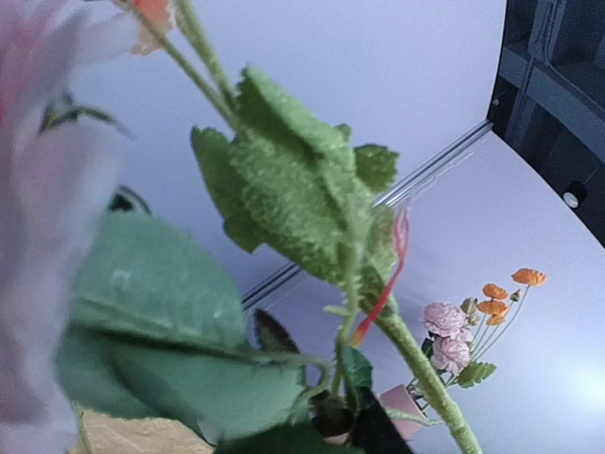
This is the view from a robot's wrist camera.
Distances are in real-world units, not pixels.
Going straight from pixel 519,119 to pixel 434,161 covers 97in.
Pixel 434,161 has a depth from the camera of 33in.
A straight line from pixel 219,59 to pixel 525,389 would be 35in long.
